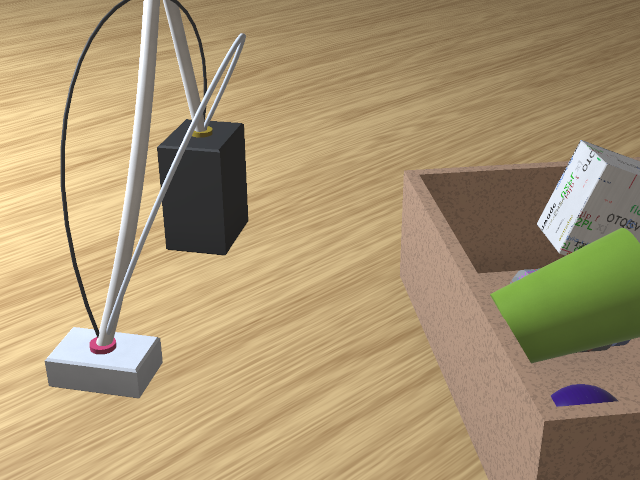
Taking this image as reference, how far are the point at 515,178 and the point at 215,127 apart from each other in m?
0.332

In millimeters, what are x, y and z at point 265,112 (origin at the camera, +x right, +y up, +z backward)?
(-86, 201, -1431)

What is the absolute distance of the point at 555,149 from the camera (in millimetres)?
1283

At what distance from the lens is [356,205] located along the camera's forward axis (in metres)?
1.119

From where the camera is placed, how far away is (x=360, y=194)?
1149mm

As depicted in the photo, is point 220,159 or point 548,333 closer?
point 548,333

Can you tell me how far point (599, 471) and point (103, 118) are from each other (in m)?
1.032

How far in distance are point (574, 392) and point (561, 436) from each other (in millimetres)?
111

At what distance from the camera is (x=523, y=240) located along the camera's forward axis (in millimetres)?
948

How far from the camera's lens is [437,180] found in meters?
0.903

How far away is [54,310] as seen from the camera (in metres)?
0.902

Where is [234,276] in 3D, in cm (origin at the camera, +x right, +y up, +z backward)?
(-9.0, -3.9, -96.2)

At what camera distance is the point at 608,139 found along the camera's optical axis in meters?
1.318

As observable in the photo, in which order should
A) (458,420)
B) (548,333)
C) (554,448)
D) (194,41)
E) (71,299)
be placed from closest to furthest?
(554,448)
(548,333)
(458,420)
(71,299)
(194,41)

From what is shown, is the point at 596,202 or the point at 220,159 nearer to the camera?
the point at 596,202

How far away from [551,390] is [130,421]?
1.164ft

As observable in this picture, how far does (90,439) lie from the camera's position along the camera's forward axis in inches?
28.58
